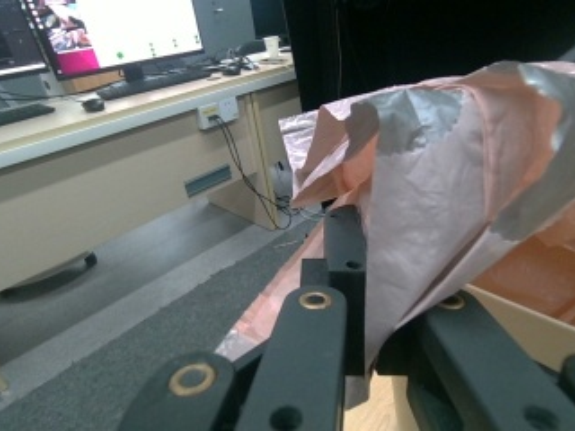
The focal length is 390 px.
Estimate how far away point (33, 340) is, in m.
1.429
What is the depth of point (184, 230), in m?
2.014
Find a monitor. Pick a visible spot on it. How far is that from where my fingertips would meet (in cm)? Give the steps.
Where the fingertips would meet: pixel (352, 241), depth ≈ 11.4 cm
Monitor: pixel (99, 35), depth ≈ 146.3 cm
Ahead = object depth − fingertip depth = 146.3 − 11.4 = 134.9 cm
Right of the fingertips ≈ -84.1 cm
Down from the fingertips ≈ -69.1 cm
Distance = √(ahead² + right² + down²) = √(134.9² + (-84.1)² + (-69.1)²) = 173.3 cm
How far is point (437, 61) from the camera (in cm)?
133.9
